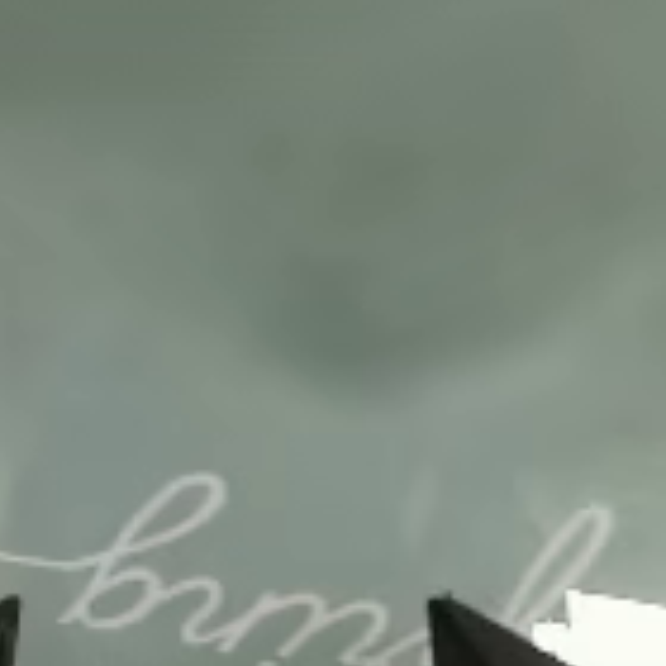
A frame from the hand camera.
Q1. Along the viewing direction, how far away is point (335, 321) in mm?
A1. 189 mm.

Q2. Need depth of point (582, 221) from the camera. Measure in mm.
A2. 181 mm.

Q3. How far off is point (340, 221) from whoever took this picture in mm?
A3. 182 mm.

